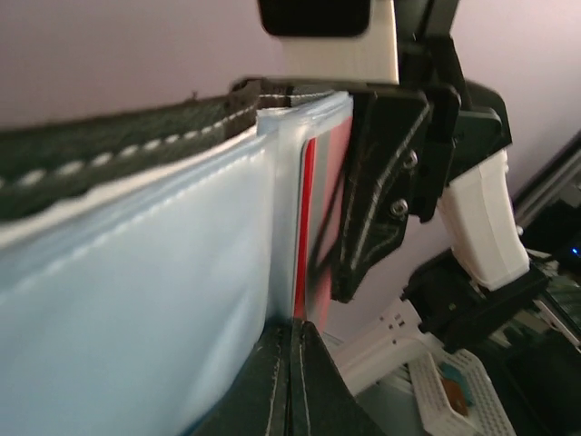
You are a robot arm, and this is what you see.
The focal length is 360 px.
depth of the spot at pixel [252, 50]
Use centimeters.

about 58.6 centimeters

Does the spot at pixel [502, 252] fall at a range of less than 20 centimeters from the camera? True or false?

false

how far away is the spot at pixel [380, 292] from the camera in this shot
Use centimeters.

about 78.9 centimeters

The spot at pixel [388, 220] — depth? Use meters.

about 0.144 meters

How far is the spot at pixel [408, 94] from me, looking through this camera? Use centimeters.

about 12.8 centimeters

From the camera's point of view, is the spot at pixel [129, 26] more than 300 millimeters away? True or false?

true

